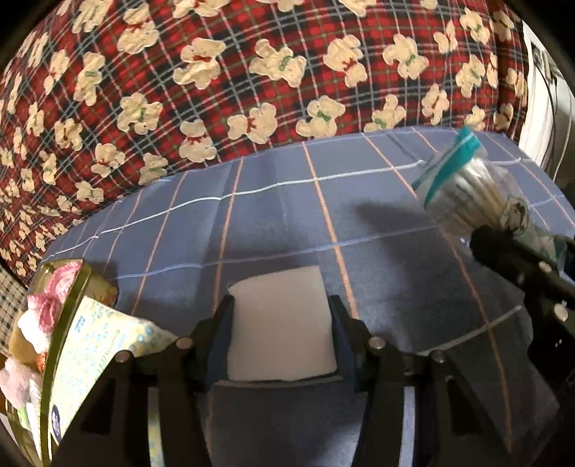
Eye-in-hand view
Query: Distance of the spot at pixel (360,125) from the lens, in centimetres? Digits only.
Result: 28.3
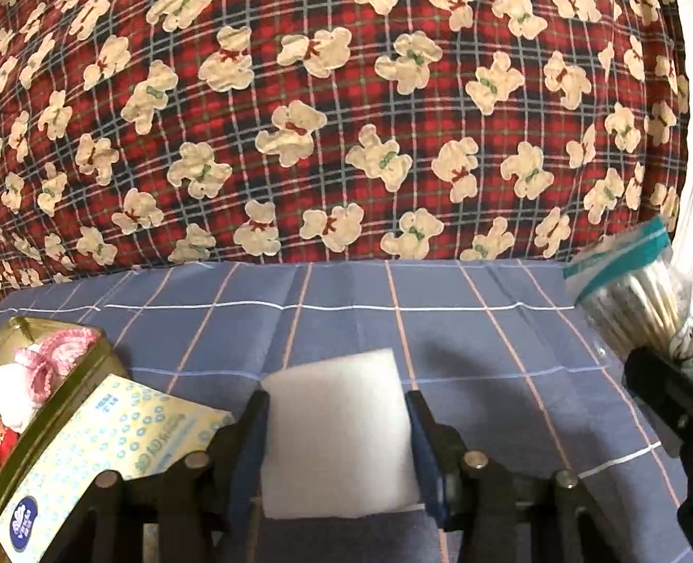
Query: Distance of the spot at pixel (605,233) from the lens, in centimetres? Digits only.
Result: 36.8
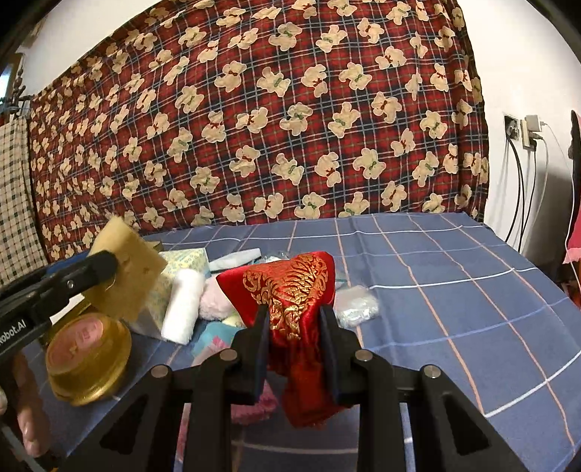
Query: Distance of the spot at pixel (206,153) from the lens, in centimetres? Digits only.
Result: 48.9
